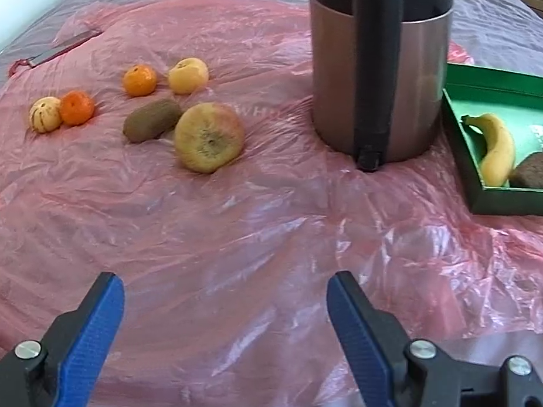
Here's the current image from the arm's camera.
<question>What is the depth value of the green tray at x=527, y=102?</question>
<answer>I'd say 350 millimeters.</answer>
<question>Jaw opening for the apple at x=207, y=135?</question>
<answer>Maybe 70 millimeters.</answer>
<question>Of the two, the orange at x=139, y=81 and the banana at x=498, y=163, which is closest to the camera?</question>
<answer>The banana sits closer.</answer>
